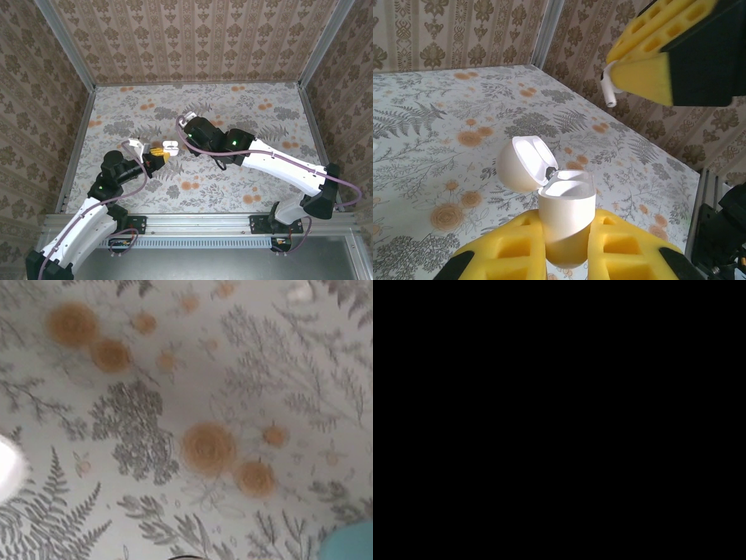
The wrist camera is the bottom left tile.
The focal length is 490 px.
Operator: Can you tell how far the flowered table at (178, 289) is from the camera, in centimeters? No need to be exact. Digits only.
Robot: 42
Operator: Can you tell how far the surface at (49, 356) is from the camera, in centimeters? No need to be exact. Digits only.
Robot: 39
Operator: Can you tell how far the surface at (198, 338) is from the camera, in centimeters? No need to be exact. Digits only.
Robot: 40
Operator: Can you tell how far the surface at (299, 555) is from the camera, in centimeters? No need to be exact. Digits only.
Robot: 36
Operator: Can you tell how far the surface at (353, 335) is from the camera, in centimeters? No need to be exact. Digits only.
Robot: 42
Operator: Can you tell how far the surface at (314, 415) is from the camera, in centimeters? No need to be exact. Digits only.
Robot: 39
